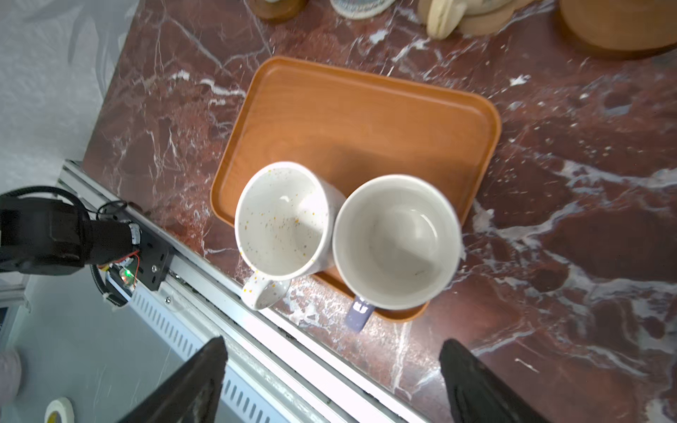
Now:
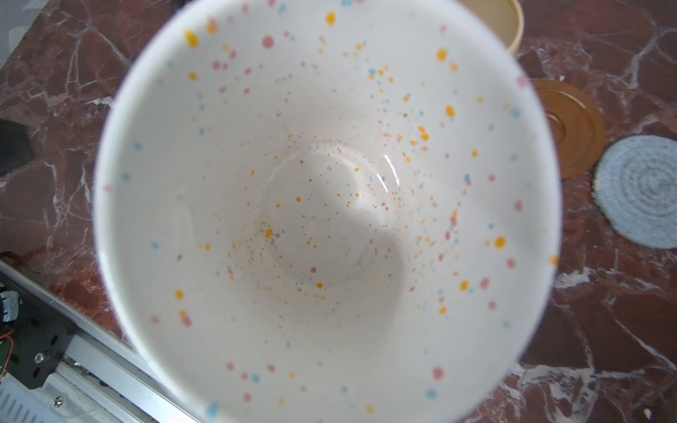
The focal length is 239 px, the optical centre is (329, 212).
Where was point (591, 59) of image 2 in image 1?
out of view
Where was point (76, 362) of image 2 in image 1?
[177, 275]
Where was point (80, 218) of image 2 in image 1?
[171, 169]
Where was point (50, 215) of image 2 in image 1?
[153, 169]
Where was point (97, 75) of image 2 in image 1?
[173, 54]
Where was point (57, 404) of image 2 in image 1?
[167, 302]
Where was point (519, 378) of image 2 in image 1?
[585, 292]
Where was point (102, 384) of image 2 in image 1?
[194, 290]
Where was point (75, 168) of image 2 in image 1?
[165, 132]
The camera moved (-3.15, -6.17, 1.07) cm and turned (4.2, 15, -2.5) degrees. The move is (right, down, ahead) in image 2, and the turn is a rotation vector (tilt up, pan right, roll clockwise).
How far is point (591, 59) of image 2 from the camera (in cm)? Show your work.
In image 1: out of view, so can't triangulate
Depth ≈ 27.6 cm
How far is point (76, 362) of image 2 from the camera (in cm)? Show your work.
In image 1: (177, 275)
Lens distortion: small, but non-square pixels can throw off triangulation
Depth ≈ 28.3 cm
